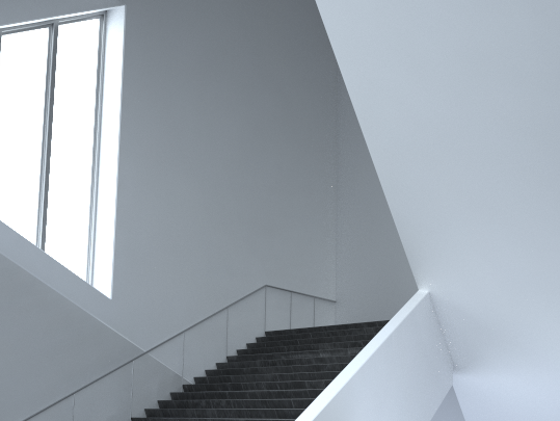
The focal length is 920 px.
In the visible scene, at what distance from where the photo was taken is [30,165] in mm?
16928

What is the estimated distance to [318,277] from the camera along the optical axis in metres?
24.0

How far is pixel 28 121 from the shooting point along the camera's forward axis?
17022 mm

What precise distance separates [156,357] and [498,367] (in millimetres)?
6749

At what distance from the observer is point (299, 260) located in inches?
916

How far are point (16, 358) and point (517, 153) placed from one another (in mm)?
8860

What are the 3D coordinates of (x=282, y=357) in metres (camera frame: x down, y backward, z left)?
(3.02, -18.87, -0.04)

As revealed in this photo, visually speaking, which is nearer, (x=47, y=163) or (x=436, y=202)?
(x=436, y=202)

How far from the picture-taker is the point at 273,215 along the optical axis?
22468mm

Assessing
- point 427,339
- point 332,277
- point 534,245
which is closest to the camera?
point 534,245

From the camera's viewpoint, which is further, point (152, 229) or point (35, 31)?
point (152, 229)

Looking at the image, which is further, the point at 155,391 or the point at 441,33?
the point at 155,391

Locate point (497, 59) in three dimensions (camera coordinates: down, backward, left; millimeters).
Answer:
(-1742, -10727, -2519)

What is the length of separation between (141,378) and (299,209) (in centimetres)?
730

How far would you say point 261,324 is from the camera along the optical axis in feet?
70.5

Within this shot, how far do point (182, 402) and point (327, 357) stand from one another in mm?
2931

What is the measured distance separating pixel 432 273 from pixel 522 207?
3.01 metres

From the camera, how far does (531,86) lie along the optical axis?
10.7 m

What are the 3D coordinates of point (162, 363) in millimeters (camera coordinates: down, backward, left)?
(3062, -18412, 2351)

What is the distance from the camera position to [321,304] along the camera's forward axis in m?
24.0

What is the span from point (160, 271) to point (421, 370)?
6280 millimetres

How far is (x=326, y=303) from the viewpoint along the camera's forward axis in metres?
24.2

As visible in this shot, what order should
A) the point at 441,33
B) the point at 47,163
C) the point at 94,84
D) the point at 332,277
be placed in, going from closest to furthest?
the point at 441,33, the point at 47,163, the point at 94,84, the point at 332,277
